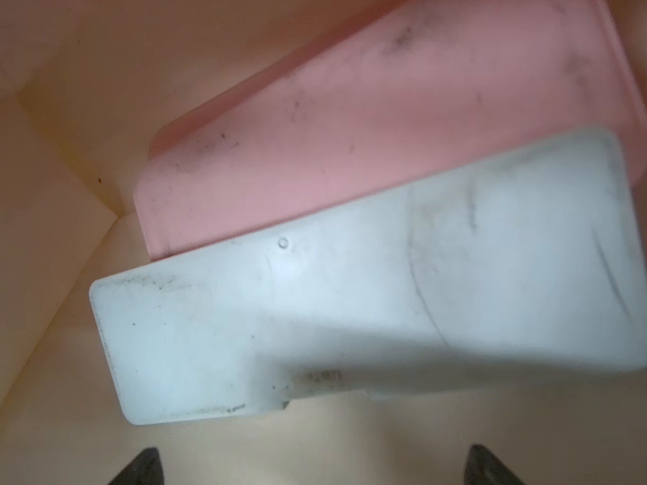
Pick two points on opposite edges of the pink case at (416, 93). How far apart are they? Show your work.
Physical size: about 16.6 cm
Edges: (196, 128), (626, 60)
Size in pixels = sqrt((626 - 196)^2 + (128 - 60)^2) = 435 px
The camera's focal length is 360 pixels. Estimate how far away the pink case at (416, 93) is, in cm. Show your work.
Distance from the camera = focal length * physical size / size in pixels = 360 * 16.6 / 435 = 13.7 cm
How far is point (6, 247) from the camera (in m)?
0.178
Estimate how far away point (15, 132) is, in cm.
19.0
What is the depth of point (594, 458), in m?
0.109
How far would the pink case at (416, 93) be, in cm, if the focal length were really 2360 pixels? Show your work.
Distance from the camera = focal length * physical size / size in pixels = 2360 * 16.6 / 435 = 90.1 cm
